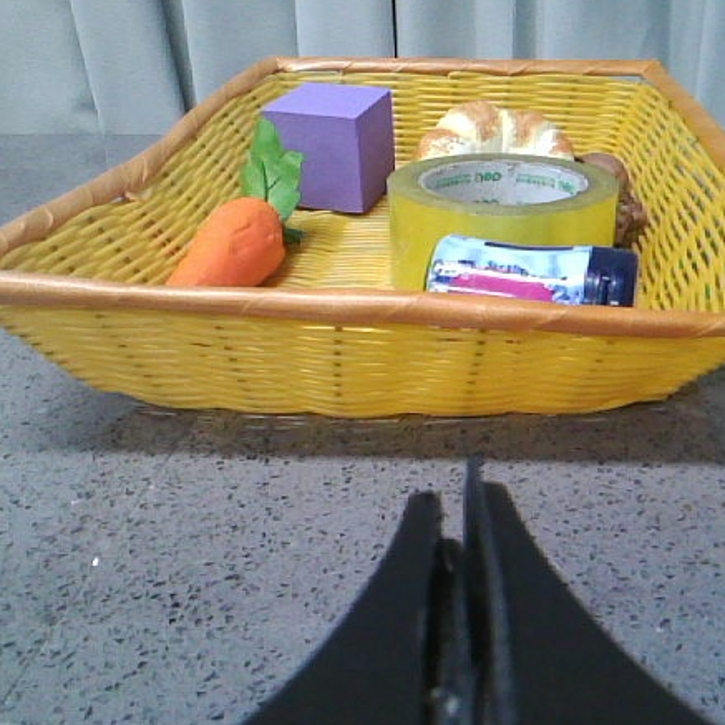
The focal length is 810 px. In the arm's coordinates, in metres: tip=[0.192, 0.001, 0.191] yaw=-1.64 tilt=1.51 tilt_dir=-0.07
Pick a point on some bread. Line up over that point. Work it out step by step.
Bread: pixel (498, 131)
Going straight down, the gripper lands: below the picture
Offset right in the picture ≈ 0.027 m
Offset up in the picture ≈ 0.403 m
Picture right, in the arm's axes = (cos(yaw), sin(yaw)) = (cos(-1.64), sin(-1.64)) = (-0.069, -0.998)
Picture up, in the arm's axes = (-sin(yaw), cos(yaw)) = (0.998, -0.069)
Move = offset right × picture right + offset up × picture up = 0.027 × (-0.069, -0.998) + 0.403 × (0.998, -0.069) = (0.400, -0.055) m
Target = tip + move = (0.192, 0.001) + (0.400, -0.055) = (0.592, -0.054) m
Distance to move = √(0.400² + (-0.055)²) = 0.404 m
Lined up already (within 0.02 m)? 0.404 ≥ 0.02, so no
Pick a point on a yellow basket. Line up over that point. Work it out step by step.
Yellow basket: pixel (418, 357)
Going straight down, the gripper lands: below the picture
Offset right in the picture ≈ -0.014 m
Offset up in the picture ≈ 0.145 m
Picture right, in the arm's axes = (cos(yaw), sin(yaw)) = (cos(-1.64), sin(-1.64)) = (-0.069, -0.998)
Picture up, in the arm's axes = (-sin(yaw), cos(yaw)) = (0.998, -0.069)
Move = offset right × picture right + offset up × picture up = -0.014 × (-0.069, -0.998) + 0.145 × (0.998, -0.069) = (0.146, 0.004) m
Target = tip + move = (0.192, 0.001) + (0.146, 0.004) = (0.338, 0.005) m
Distance to move = √(0.146² + 0.004²) = 0.146 m
Lined up already (within 0.02 m)? 0.146 ≥ 0.02, so no
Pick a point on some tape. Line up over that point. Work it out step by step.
Tape: pixel (503, 218)
Going straight down, the gripper lands: below the picture
Offset right in the picture ≈ 0.020 m
Offset up in the picture ≈ 0.241 m
Picture right, in the arm's axes = (cos(yaw), sin(yaw)) = (cos(-1.64), sin(-1.64)) = (-0.069, -0.998)
Picture up, in the arm's axes = (-sin(yaw), cos(yaw)) = (0.998, -0.069)
Move = offset right × picture right + offset up × picture up = 0.020 × (-0.069, -0.998) + 0.241 × (0.998, -0.069) = (0.239, -0.037) m
Target = tip + move = (0.192, 0.001) + (0.239, -0.037) = (0.431, -0.036) m
Distance to move = √(0.239² + (-0.037)²) = 0.242 m
Lined up already (within 0.02 m)? 0.242 ≥ 0.02, so no
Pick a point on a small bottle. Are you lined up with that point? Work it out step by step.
Small bottle: pixel (533, 271)
Going straight down, the gripper lands: below the picture
Offset right in the picture ≈ 0.028 m
Offset up in the picture ≈ 0.191 m
Picture right, in the arm's axes = (cos(yaw), sin(yaw)) = (cos(-1.64), sin(-1.64)) = (-0.069, -0.998)
Picture up, in the arm's axes = (-sin(yaw), cos(yaw)) = (0.998, -0.069)
Move = offset right × picture right + offset up × picture up = 0.028 × (-0.069, -0.998) + 0.191 × (0.998, -0.069) = (0.189, -0.041) m
Target = tip + move = (0.192, 0.001) + (0.189, -0.041) = (0.381, -0.040) m
Distance to move = √(0.189² + (-0.041)²) = 0.193 m
Lined up (within 0.02 m)? 0.193 ≥ 0.02, so no
